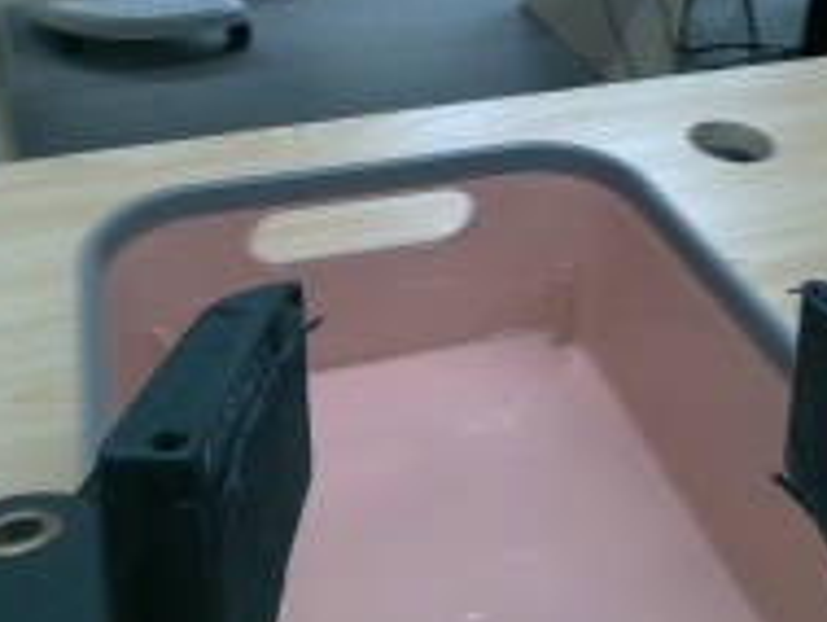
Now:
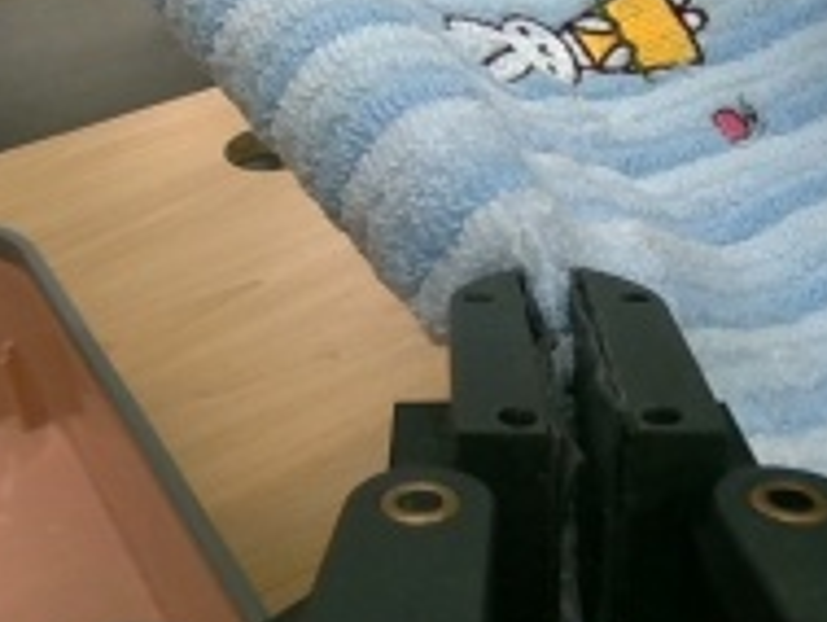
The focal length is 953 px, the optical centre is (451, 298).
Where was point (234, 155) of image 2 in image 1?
[697, 141]
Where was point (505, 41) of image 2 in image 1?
out of view
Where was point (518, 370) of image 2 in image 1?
on the gripper
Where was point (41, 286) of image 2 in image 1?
[656, 213]
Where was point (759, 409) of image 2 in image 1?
out of view
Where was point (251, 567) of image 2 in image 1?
hidden
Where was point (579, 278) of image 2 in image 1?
out of view
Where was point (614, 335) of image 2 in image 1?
on the gripper
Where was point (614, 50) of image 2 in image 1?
out of view
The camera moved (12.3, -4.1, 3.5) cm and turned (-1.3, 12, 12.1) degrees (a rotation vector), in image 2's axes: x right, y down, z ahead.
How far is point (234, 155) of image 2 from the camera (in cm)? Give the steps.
Same point in image 1: (697, 141)
Lens distortion: small
With the camera's turn undone = (697, 141) rotated by (1.3, -12, -12.1) degrees = (455, 97)
Disparity in x = 455 − 234 = 221 px
Pixels from centre = 455 − 451 = 4 px
Depth = (focal length × move right − pixels from centre × move ahead) ÷ disparity = (953 × 12.3 − 4 × 3.5) ÷ 221 = (11721.9 − 14) ÷ 221 = 11707.9 ÷ 221 = 53.0 cm
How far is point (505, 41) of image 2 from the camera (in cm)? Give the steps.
Same point in image 1: out of view, so can't triangulate
Depth by eye ≈ 18.5 cm
